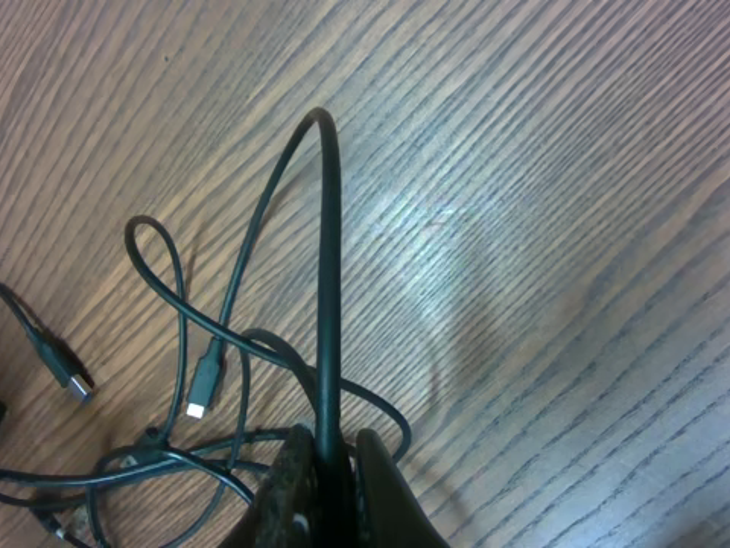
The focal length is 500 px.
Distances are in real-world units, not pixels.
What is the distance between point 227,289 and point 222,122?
82 mm

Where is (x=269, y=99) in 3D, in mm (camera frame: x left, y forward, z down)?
(45, 231, -82)

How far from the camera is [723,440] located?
194 mm

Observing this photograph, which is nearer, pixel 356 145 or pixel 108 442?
pixel 356 145

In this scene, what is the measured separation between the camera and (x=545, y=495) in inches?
8.37

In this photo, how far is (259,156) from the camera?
23.5 cm

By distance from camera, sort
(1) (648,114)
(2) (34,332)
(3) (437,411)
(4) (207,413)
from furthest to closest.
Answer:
(2) (34,332) > (4) (207,413) > (3) (437,411) > (1) (648,114)

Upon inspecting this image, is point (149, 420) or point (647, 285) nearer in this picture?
point (647, 285)

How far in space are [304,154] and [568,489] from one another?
186mm

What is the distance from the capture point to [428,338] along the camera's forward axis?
0.724ft

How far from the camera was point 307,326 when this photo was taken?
0.235m

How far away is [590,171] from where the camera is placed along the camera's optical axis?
0.653ft

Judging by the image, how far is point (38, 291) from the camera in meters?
0.276

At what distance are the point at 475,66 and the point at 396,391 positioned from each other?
146mm

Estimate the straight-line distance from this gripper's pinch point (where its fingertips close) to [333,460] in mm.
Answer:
16

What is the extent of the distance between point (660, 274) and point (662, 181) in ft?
0.118

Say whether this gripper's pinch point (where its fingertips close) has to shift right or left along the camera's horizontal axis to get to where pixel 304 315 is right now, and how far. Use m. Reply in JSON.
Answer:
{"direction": "left", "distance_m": 0.025}

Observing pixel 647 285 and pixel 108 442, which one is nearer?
pixel 647 285

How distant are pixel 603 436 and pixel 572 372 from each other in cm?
2.9

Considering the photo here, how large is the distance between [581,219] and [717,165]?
0.165 feet

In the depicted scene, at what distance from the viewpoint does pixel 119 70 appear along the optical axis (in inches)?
9.91

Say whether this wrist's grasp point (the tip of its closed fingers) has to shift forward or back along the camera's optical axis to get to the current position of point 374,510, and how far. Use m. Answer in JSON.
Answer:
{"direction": "back", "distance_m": 0.032}

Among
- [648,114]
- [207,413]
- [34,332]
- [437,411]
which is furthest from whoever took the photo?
[34,332]

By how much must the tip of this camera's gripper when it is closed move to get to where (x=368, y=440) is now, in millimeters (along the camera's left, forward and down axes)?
(-4, -8, -5)

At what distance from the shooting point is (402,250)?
0.724 feet

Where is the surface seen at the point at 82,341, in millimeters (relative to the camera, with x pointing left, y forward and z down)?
(159, 271, 38)

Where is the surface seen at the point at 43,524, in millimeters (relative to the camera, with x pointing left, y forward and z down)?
(193, 288, 150)
